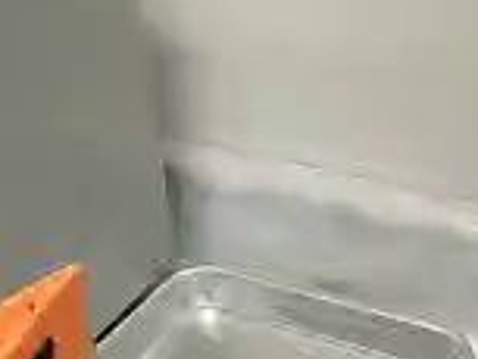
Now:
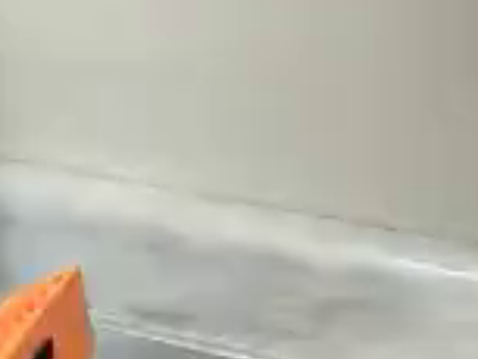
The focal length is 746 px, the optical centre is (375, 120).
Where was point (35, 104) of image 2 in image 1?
[243, 95]
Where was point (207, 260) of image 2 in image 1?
[386, 237]
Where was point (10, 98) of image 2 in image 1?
[222, 89]
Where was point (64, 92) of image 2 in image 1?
[270, 85]
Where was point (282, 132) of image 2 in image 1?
[463, 127]
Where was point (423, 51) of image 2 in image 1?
out of view
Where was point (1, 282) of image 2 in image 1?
[196, 249]
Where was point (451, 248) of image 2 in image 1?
out of view
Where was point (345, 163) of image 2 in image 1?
out of view
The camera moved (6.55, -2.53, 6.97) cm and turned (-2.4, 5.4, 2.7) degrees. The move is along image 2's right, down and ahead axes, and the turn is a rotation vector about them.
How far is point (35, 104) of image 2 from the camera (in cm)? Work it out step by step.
Match in image 1: (243, 95)
Lens distortion: small
With the camera's turn undone = (243, 95) rotated by (2.4, -5.4, -2.7) degrees = (167, 71)
Disparity in x = 167 − 35 = 132 px
Pixels from centre = 167 − 375 = -208 px
Depth = (focal length × move right − pixels from centre × move ahead) / disparity = (746 × 6.55 − (-208) × 6.97) / 132 = (4886.3 − (-1449.76)) / 132 = 6336.06 / 132 = 48.0 cm
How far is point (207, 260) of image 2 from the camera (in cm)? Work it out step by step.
Match in image 1: (386, 237)
Lens distortion: small
With the camera's turn undone = (386, 237) rotated by (2.4, -5.4, -2.7) degrees = (320, 206)
Disparity in x = 320 − 207 = 113 px
Pixels from centre = 320 − 375 = -55 px
Depth = (focal length × move right − pixels from centre × move ahead) / disparity = (746 × 6.55 − (-55) × 6.97) / 113 = (4886.3 − (-383.35)) / 113 = 5269.65 / 113 = 46.6 cm
